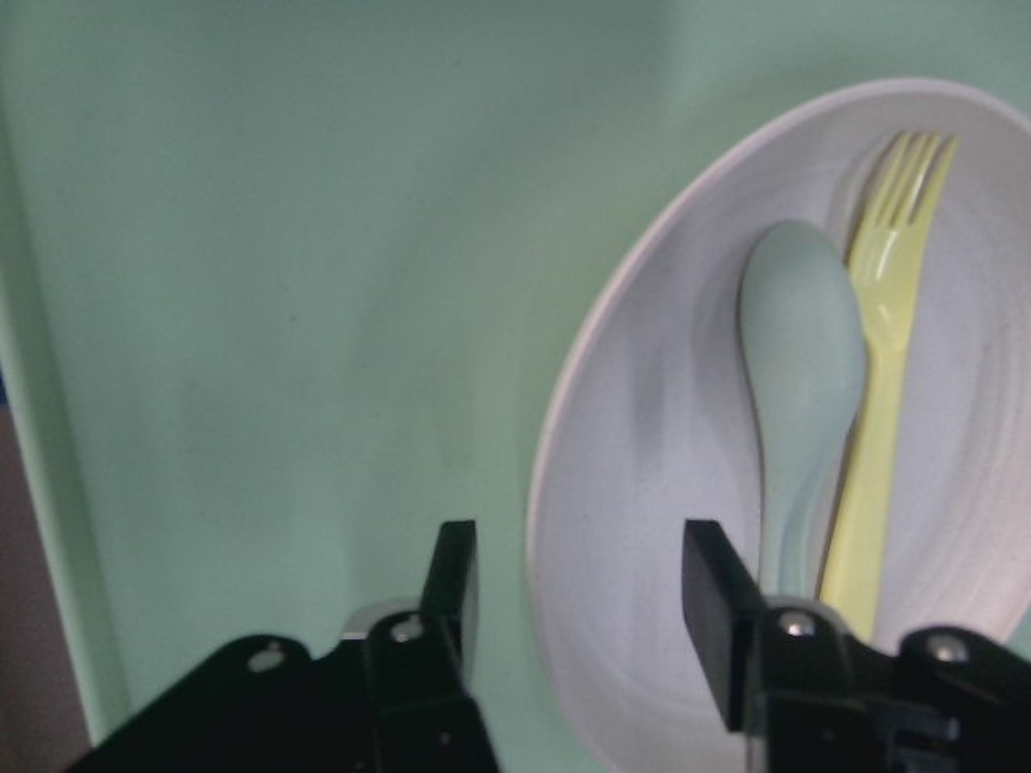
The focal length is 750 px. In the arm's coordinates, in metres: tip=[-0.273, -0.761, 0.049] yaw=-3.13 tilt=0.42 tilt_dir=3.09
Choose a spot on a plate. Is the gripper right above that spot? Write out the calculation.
Plate: at (650, 443)
Spot straight below the gripper: (524, 512)
Gap right in the image ≈ 0.038 m
Gap up in the image ≈ 0.012 m
Image right, in the arm's axes = (cos(yaw), sin(yaw)) = (cos(-3.13), sin(-3.13)) = (-1.000, -0.012)
Image up, in the arm's axes = (-sin(yaw), cos(yaw)) = (0.012, -1.000)
Move = gap right × image right + gap up × image up = 0.038 × (-1.000, -0.012) + 0.012 × (0.012, -1.000) = (-0.038, -0.012) m
New position = tip + move = (-0.273, -0.761) + (-0.038, -0.012) = (-0.311, -0.773) m
Length of the move = √((-0.038)² + (-0.012)²) = 0.040 m
Lined up (within 0.02 m)? 0.040 ≥ 0.02, so no
